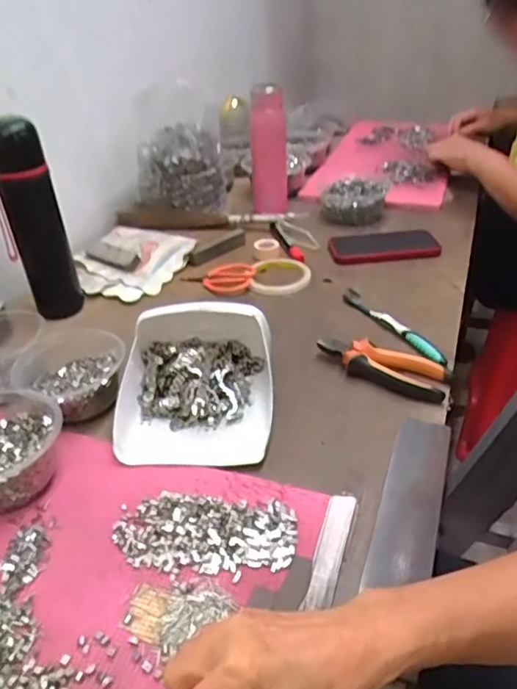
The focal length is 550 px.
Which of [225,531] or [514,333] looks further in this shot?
[514,333]

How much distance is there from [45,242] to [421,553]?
0.577 m

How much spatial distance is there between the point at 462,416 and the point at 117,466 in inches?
48.85

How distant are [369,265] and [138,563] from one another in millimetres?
565

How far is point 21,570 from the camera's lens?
1.409 feet

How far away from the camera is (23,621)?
0.396m

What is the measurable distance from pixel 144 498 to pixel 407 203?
2.565 ft

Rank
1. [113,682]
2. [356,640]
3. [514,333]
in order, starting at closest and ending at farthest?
[356,640] → [113,682] → [514,333]

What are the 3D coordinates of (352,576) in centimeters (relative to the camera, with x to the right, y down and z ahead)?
(7.2, 17.8, 42.6)

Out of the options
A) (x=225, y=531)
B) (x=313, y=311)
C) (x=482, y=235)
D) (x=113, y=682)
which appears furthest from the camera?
(x=482, y=235)

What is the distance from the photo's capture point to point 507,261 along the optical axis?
1144mm

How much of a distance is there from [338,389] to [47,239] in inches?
16.62

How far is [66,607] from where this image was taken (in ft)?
1.332

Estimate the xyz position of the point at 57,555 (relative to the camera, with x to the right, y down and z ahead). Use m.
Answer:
(-0.160, 0.169, 0.442)

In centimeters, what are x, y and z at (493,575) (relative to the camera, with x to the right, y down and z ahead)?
(14.3, 14.1, 33.9)

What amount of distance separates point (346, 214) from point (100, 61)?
0.467 metres

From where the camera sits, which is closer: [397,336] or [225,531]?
[225,531]

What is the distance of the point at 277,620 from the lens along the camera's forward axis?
1.049 ft

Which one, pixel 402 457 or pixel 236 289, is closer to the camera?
pixel 402 457

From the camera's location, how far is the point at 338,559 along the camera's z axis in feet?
1.391

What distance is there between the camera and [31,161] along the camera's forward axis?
0.662 meters

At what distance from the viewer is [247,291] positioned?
2.641 ft

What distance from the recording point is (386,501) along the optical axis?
0.480m
